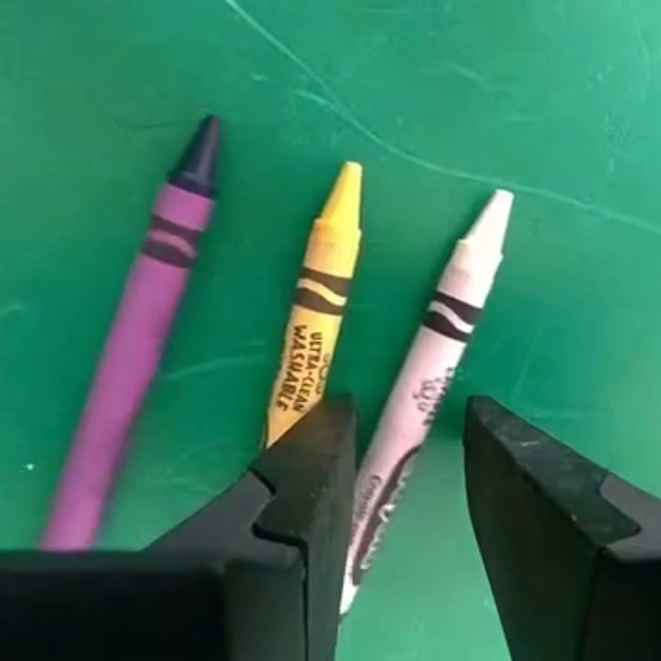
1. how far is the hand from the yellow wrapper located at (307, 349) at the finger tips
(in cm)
2.6
